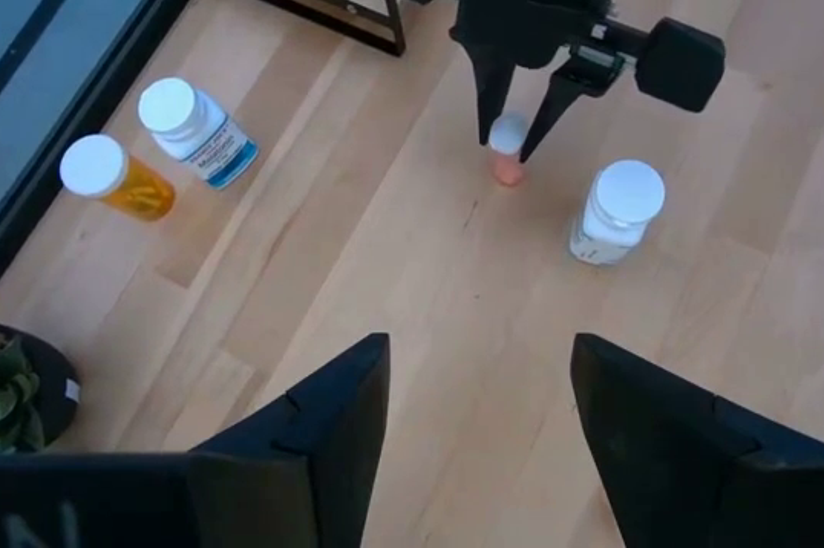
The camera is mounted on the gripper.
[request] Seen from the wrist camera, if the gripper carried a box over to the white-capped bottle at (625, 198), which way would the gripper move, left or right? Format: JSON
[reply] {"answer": "right"}
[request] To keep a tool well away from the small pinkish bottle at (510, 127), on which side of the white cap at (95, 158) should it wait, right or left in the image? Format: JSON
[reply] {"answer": "left"}
